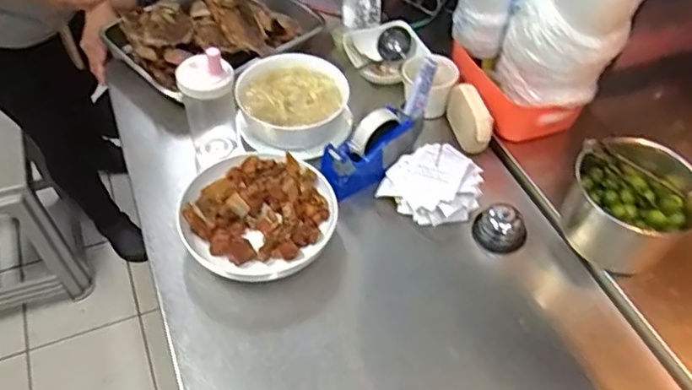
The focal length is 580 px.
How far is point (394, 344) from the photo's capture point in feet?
2.503

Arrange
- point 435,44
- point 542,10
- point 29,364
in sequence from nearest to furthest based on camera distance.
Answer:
point 542,10 → point 435,44 → point 29,364

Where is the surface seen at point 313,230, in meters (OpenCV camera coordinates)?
(-0.048, 0.051, 0.849)

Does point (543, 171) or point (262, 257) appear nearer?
point (262, 257)

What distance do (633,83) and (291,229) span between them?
2.599ft

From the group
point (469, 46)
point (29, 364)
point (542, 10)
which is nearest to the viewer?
point (542, 10)

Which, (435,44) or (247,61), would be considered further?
(435,44)

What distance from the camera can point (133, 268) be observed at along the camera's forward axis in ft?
5.767

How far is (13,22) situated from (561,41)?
1018 millimetres

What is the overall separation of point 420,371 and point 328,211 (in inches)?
10.31

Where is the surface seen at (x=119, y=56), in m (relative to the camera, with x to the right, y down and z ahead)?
(-0.432, -0.265, 1.104)

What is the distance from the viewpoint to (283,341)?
2.519 feet

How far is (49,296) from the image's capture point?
168.4 cm

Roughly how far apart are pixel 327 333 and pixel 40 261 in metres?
1.352

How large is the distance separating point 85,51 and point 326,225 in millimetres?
655

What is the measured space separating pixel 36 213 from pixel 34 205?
2.8 cm

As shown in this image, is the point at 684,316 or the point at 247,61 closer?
the point at 684,316

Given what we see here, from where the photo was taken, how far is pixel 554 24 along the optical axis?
83.4 centimetres

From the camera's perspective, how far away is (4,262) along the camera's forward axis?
176.5 centimetres

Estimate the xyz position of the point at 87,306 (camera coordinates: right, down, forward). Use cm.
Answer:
(-75.8, 32.5, 169.6)

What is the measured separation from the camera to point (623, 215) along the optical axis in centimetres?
81.8

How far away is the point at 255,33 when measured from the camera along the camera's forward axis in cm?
109.0

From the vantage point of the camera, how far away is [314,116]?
94.8 centimetres
